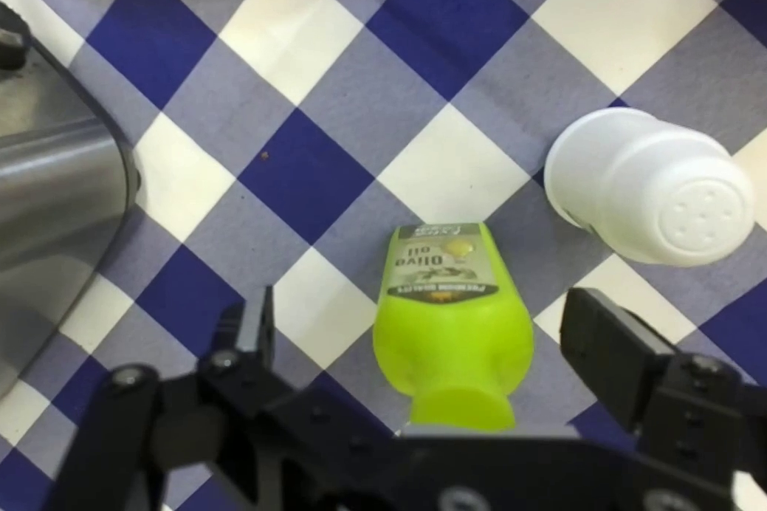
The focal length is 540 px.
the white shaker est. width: 4.0 cm.
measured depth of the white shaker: 14.0 cm.
